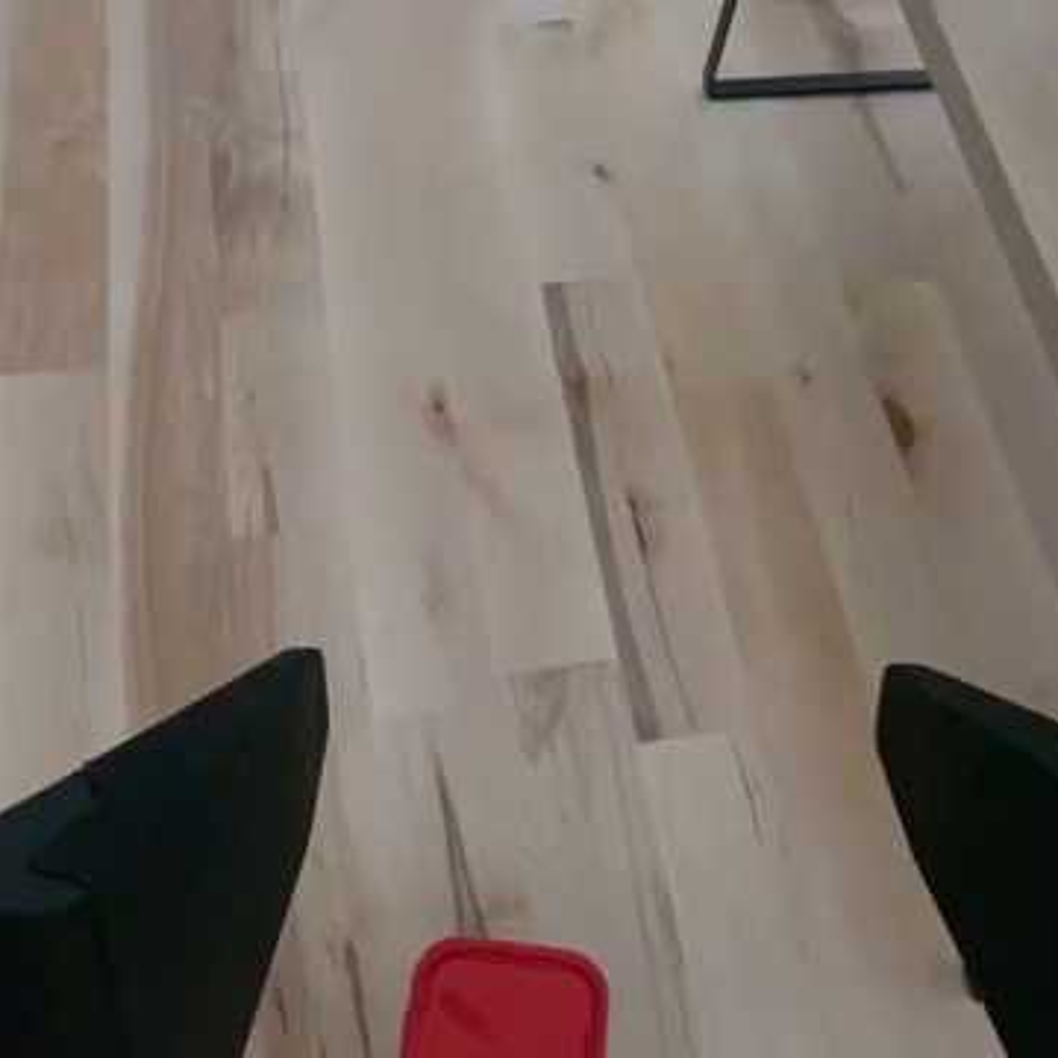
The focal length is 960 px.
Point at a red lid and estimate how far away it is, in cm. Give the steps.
Location: (504, 997)
Edges: (412, 997), (606, 997)
Size in pixels = 606 - 412 = 194 px
Real size ~ 4.6 cm
Depth = focal length * real size / size in pixels = 960 * 4.6 / 194 = 22.8 cm
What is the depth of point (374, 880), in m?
0.311
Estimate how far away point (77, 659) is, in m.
0.332
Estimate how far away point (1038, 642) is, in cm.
35.8
